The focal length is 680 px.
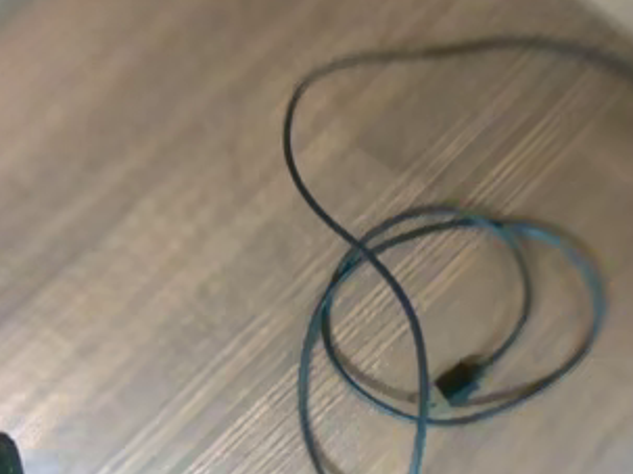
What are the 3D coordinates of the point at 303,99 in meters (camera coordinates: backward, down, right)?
(-0.358, -0.073, -0.006)

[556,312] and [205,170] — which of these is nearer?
[556,312]

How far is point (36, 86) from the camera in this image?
14.82 inches

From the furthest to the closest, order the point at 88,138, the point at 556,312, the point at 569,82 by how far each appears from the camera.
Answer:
the point at 88,138, the point at 569,82, the point at 556,312

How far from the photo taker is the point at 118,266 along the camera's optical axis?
0.352m

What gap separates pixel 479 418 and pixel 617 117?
0.167 m

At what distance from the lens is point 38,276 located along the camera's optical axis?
355 millimetres

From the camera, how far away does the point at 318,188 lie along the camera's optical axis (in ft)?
1.141

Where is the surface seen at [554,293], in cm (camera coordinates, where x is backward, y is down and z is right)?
(-32.4, 2.7, 11.6)

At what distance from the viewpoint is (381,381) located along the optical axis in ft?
1.070

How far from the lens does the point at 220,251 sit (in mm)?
347

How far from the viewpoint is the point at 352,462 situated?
320 mm

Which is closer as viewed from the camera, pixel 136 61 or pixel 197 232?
pixel 197 232

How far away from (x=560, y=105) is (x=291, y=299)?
17.0 cm

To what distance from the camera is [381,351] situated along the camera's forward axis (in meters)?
0.329

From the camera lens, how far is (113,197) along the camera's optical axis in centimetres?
35.9

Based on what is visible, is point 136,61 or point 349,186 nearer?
point 349,186

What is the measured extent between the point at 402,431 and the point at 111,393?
5.62 inches

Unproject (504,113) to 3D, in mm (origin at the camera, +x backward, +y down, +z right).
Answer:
(-344, -64, 98)

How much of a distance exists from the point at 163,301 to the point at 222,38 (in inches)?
5.70

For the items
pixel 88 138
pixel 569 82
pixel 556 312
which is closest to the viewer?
pixel 556 312

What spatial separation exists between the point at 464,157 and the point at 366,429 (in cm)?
14.3

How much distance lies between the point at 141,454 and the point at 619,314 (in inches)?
9.44
